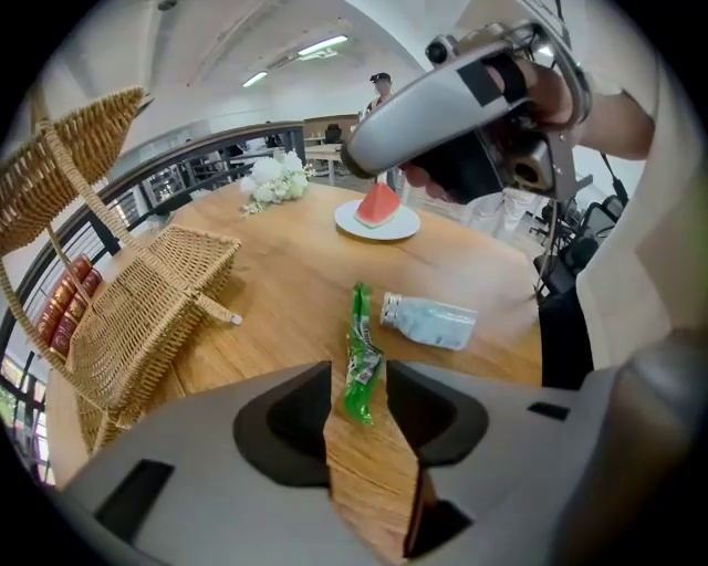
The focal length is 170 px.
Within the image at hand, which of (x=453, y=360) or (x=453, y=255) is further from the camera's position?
(x=453, y=255)

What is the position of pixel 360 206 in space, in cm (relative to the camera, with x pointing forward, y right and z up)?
(27.2, 0.6, 13.1)

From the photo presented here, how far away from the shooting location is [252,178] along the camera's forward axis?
28.6cm

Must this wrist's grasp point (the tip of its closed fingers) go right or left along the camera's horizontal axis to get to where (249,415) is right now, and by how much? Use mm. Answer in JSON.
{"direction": "left", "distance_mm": 45}

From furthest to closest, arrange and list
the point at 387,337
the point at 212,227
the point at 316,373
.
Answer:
the point at 212,227, the point at 387,337, the point at 316,373

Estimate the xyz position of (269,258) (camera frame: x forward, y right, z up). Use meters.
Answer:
(0.217, -0.122, 0.034)

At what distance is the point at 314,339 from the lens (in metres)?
0.143

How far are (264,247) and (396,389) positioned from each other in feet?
0.821

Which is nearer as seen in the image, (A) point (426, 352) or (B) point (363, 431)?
(B) point (363, 431)

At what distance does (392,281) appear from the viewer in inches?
7.66

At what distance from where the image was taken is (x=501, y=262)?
9.13 inches

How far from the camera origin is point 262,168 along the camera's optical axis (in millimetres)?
283

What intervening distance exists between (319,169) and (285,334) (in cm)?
429.6

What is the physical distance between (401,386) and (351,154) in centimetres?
11.4

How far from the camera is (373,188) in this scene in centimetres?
24.5

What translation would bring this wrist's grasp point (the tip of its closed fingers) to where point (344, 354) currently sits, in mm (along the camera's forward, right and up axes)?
(26, -18, -8)

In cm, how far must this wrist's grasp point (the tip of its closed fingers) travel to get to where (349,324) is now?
5.0

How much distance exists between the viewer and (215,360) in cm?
12.0

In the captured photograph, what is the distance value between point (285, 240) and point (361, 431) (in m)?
0.255

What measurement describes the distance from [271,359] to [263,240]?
0.195m

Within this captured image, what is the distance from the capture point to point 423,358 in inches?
5.23

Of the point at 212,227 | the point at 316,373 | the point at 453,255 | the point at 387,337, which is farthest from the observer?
the point at 212,227

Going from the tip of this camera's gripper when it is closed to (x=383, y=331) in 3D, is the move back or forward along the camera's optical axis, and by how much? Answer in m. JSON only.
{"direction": "forward", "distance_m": 0.042}

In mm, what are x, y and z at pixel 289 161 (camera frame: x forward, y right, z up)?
(325, -157, 281)

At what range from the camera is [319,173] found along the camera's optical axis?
10.853ft

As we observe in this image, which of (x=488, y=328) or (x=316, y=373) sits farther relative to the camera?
(x=488, y=328)

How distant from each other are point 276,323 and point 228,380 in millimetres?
68
